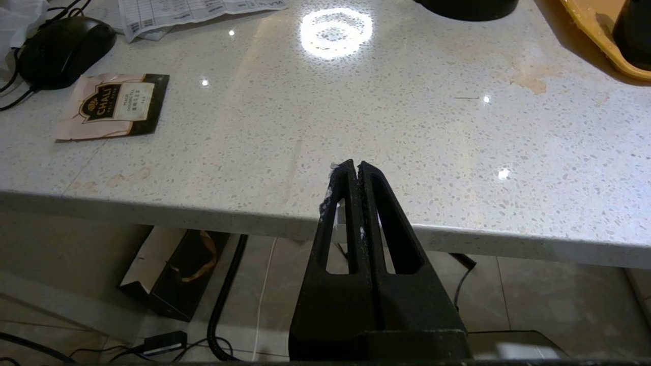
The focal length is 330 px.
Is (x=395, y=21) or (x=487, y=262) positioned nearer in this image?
(x=395, y=21)

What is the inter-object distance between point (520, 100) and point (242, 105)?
0.911ft

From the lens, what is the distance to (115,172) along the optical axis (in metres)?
0.289

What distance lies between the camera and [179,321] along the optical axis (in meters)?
1.043

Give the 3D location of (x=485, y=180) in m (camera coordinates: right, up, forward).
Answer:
(0.131, 0.005, 0.268)

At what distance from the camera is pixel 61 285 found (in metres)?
0.732

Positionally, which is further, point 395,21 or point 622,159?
point 395,21

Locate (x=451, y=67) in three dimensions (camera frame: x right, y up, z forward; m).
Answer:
(0.137, 0.131, 0.359)

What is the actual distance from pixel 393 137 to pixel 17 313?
0.853 metres

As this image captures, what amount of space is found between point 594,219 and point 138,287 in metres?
0.974

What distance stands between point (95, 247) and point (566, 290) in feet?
4.619

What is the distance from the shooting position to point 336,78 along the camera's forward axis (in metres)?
0.352

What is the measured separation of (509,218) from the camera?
0.248 meters

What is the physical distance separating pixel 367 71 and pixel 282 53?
105 millimetres

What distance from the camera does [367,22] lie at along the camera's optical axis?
421mm

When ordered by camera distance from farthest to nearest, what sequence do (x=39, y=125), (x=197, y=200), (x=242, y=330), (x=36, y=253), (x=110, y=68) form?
(x=242, y=330) > (x=36, y=253) > (x=110, y=68) > (x=39, y=125) > (x=197, y=200)

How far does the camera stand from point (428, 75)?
1.153 feet

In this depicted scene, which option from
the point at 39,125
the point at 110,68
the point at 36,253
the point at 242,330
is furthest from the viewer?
the point at 242,330

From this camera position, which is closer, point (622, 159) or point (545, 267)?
point (622, 159)

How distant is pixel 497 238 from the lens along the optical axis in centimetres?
24.7

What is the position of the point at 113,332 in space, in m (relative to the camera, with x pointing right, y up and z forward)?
(-0.590, -0.404, 0.902)

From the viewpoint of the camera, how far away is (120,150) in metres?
0.304

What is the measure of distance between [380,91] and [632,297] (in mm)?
1267
